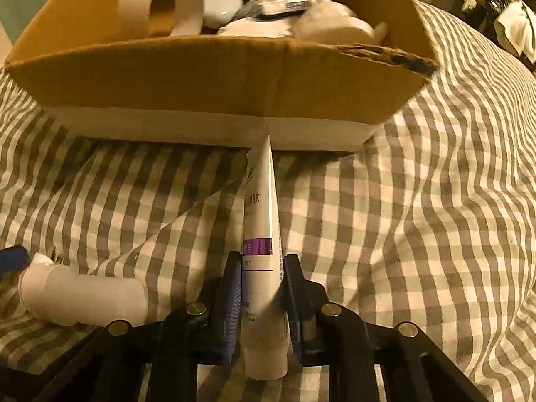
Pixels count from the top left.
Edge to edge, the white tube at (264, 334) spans 15 millimetres.
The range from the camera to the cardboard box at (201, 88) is 92 millimetres.
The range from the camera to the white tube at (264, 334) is 93 millimetres.
